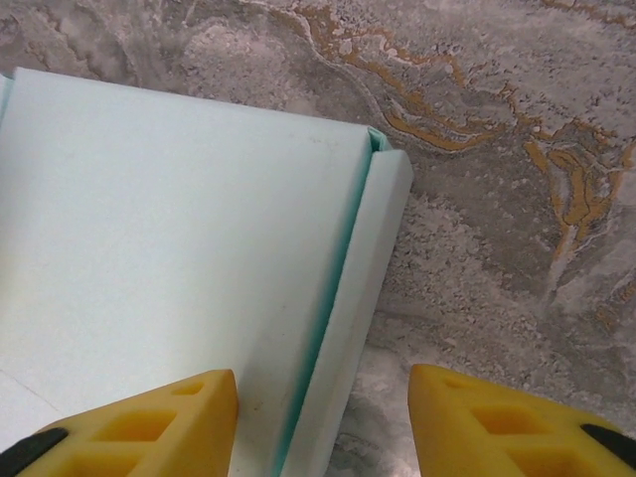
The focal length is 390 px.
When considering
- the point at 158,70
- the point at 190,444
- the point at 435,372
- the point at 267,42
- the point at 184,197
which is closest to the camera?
the point at 190,444

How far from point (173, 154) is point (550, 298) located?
0.379 ft

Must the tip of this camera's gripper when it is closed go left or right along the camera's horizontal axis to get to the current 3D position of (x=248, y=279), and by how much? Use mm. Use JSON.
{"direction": "left", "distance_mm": 19}

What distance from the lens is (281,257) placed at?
9.5cm

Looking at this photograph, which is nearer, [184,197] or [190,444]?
[190,444]

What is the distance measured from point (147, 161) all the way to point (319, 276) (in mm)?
65

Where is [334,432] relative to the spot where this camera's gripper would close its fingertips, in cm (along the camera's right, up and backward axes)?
(0.4, -2.5, -2.7)

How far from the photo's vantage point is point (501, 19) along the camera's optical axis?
0.118 meters

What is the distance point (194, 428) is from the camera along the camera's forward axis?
0.218 ft

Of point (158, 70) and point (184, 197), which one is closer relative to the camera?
point (184, 197)

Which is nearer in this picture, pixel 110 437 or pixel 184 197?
pixel 110 437

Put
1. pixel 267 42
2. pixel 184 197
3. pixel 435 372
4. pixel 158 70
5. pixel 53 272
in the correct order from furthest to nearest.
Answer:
pixel 158 70 > pixel 267 42 > pixel 53 272 > pixel 184 197 > pixel 435 372

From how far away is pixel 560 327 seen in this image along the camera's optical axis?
0.109 meters

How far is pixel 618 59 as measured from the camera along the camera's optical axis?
0.106 m

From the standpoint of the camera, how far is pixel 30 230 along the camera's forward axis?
13.4 cm

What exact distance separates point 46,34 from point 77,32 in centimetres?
2.4

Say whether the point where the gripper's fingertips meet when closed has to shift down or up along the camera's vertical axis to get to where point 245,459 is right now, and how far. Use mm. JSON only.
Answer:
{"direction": "down", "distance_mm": 19}

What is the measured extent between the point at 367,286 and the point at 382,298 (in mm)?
39

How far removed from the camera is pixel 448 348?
12.0cm

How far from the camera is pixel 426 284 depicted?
0.124 metres

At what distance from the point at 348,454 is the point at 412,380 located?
0.059 m

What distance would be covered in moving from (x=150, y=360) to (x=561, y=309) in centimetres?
11.8

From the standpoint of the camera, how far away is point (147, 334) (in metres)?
0.111

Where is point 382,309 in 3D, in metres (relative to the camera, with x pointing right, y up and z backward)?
(0.021, -0.023, -0.129)

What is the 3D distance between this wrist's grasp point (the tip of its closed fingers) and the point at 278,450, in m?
0.020

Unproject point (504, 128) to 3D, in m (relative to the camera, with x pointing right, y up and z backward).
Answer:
(0.056, 0.033, -0.117)

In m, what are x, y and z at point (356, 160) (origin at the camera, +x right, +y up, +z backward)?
(0.009, 0.018, -0.090)
